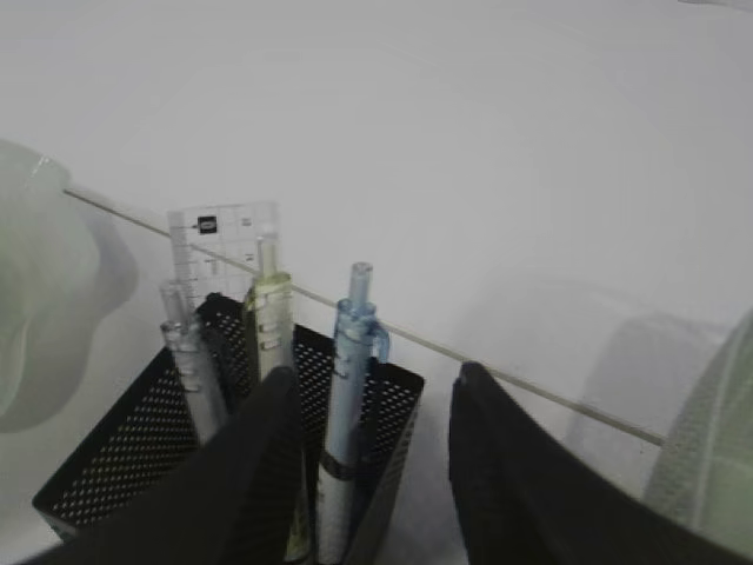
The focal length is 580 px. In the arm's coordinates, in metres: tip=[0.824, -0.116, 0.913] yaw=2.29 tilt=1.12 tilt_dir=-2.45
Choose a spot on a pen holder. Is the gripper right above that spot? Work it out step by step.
Pen holder: pixel (145, 436)
Going straight down, the gripper lands at: (357, 475)
Offset right in the picture ≈ -0.060 m
Offset up in the picture ≈ 0.010 m
Picture right, in the arm's axes = (cos(yaw), sin(yaw)) = (cos(2.29), sin(2.29)) = (-0.659, 0.752)
Picture up, in the arm's axes = (-sin(yaw), cos(yaw)) = (-0.752, -0.659)
Move = offset right × picture right + offset up × picture up = -0.060 × (-0.659, 0.752) + 0.010 × (-0.752, -0.659) = (0.032, -0.052) m
Target = tip + move = (0.824, -0.116) + (0.032, -0.052) = (0.856, -0.168) m
Distance to move = √(0.032² + (-0.052)²) = 0.061 m
Lined up (within 0.02 m)? 0.061 ≥ 0.02, so no
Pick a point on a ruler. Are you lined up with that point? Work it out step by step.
Ruler: pixel (210, 236)
Going straight down, the gripper lands at: (357, 475)
Offset right in the picture ≈ -0.044 m
Offset up in the picture ≈ 0.052 m
Picture right, in the arm's axes = (cos(yaw), sin(yaw)) = (cos(2.29), sin(2.29)) = (-0.659, 0.752)
Picture up, in the arm's axes = (-sin(yaw), cos(yaw)) = (-0.752, -0.659)
Move = offset right × picture right + offset up × picture up = -0.044 × (-0.659, 0.752) + 0.052 × (-0.752, -0.659) = (-0.010, -0.067) m
Target = tip + move = (0.824, -0.116) + (-0.010, -0.067) = (0.814, -0.183) m
Distance to move = √((-0.010)² + (-0.067)²) = 0.068 m
Lined up (within 0.02 m)? 0.068 ≥ 0.02, so no
